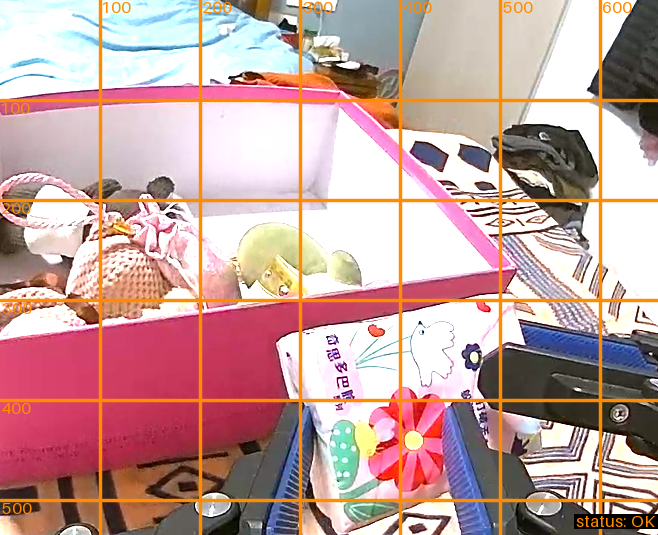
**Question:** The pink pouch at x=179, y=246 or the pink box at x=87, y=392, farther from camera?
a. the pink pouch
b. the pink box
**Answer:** a. the pink pouch

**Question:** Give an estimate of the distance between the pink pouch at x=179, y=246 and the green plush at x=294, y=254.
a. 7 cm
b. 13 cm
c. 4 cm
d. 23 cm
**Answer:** a. 7 cm

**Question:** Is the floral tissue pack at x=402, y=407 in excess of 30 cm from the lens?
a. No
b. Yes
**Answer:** a. No

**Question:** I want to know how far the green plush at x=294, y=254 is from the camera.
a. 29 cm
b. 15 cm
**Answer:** a. 29 cm

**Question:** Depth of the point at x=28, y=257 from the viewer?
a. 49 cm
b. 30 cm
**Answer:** b. 30 cm

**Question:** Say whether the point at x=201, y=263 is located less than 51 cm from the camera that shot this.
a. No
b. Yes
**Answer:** b. Yes

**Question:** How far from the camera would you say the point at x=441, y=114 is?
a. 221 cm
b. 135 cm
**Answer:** a. 221 cm

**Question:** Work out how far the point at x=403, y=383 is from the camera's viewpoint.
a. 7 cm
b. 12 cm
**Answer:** b. 12 cm

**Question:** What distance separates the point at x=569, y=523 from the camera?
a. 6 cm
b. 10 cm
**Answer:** a. 6 cm

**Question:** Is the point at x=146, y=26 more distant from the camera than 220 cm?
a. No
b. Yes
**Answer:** a. No

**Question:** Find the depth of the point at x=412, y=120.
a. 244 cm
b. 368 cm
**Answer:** a. 244 cm

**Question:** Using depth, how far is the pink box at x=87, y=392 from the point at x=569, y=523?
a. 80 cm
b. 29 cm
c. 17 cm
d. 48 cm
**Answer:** c. 17 cm

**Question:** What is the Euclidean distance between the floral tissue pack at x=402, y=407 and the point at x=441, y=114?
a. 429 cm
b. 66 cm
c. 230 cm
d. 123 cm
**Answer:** c. 230 cm

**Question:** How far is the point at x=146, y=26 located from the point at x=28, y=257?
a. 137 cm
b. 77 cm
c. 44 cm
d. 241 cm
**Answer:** a. 137 cm

